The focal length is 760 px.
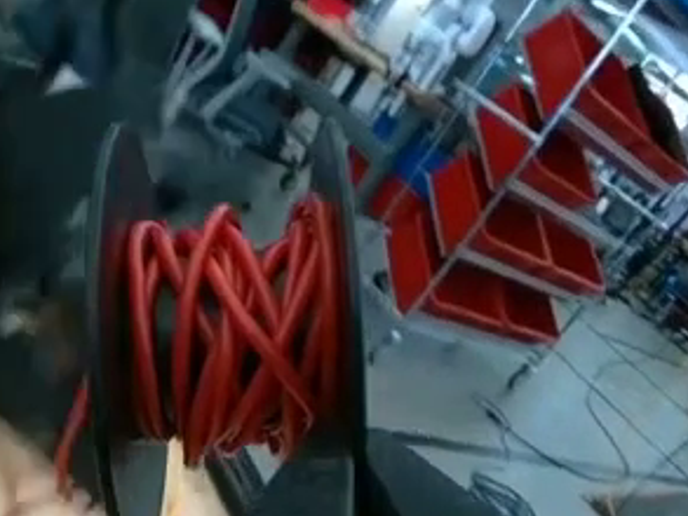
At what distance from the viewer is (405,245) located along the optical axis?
3.43 m

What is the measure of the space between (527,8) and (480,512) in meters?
3.46

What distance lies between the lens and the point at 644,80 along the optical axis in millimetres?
3287

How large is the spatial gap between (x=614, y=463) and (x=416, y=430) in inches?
55.36

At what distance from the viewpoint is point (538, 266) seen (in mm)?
3434

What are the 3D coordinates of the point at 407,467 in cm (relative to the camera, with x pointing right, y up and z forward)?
(0.7, -2.5, 8.8)

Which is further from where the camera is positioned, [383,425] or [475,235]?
[475,235]

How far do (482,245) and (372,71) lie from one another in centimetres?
113.4

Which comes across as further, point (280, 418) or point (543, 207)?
point (543, 207)

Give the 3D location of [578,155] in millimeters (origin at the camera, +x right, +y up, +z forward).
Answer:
(965, 415, 3291)

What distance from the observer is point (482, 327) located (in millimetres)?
3500

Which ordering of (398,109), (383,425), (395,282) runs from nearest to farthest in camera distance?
(383,425), (395,282), (398,109)

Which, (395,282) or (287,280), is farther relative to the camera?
(395,282)

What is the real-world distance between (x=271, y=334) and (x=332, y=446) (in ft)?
0.08

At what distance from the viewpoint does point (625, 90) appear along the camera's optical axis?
10.527 ft

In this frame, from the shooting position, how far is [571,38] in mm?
3043

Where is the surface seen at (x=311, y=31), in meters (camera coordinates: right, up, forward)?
(-0.175, 1.134, 3.953)

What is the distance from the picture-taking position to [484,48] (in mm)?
3413

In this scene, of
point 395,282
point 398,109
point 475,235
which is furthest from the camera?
point 398,109

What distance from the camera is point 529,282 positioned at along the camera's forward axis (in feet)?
11.68

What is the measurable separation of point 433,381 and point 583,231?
97.8 cm

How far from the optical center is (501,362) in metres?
4.09

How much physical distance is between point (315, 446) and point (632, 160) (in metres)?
3.50
